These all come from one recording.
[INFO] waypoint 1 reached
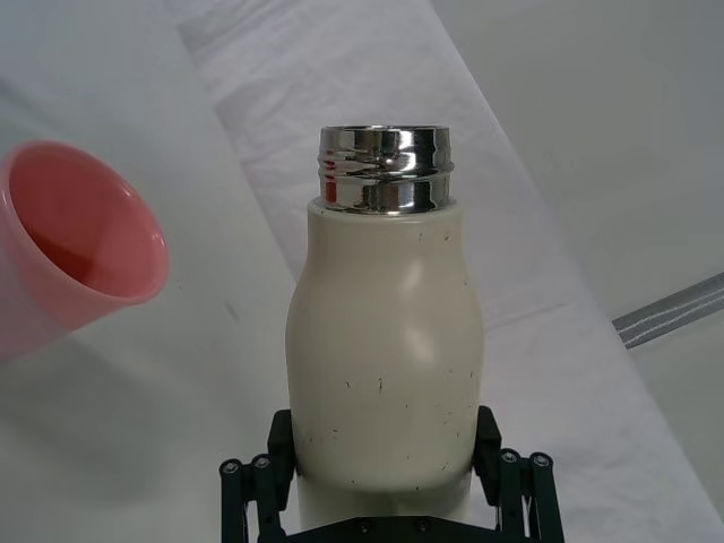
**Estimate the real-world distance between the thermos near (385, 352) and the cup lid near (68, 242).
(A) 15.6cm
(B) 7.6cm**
(A)

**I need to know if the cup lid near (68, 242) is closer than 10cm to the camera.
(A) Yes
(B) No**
(B)

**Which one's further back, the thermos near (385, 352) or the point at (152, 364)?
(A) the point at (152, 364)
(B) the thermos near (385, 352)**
(A)

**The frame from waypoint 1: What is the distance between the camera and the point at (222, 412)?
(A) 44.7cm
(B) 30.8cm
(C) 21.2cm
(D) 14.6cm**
(B)

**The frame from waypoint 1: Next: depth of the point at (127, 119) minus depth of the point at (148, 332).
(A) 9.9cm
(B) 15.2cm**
(A)

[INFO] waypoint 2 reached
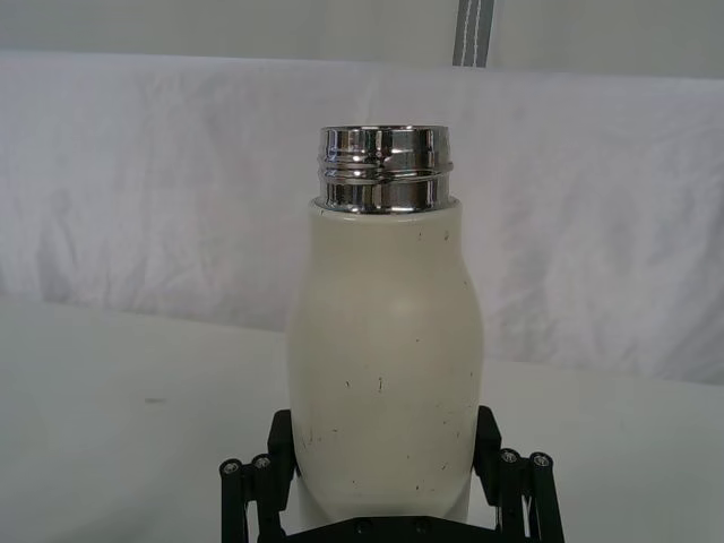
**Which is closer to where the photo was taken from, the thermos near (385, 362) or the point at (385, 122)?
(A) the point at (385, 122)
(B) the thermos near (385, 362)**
(B)

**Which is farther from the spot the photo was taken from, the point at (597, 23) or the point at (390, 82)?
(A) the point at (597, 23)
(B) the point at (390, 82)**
(A)

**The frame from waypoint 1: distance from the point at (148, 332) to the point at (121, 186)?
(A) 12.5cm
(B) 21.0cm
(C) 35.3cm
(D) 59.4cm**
(A)

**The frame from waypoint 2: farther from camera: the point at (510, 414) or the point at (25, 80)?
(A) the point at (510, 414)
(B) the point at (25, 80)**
(B)

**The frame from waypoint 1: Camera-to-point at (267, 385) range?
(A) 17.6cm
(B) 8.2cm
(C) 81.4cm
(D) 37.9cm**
(D)

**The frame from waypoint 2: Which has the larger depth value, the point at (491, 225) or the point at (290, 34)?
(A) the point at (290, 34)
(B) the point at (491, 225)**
(A)

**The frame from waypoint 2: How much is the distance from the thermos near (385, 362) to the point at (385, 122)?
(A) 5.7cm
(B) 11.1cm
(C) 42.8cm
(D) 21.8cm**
(C)

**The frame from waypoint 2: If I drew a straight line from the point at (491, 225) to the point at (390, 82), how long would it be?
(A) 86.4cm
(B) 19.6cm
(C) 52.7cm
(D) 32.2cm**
(B)

